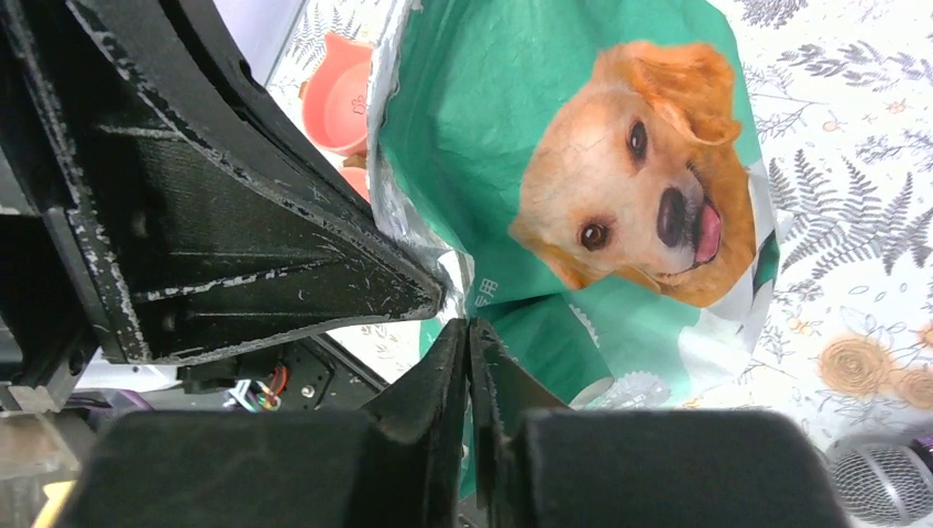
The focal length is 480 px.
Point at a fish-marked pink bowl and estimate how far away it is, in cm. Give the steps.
Location: (335, 87)
Edge pixels: (331, 151), (339, 35)
Span in the image = √((339 − 331)² + (151 − 35)²) = 116 px
True span ≈ 13.0 cm
Distance = focal length × true span / span in the image = 480 × 13.0 / 116 = 53.8 cm
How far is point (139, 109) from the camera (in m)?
0.09
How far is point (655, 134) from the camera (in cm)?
16.5
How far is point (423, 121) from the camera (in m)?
0.14
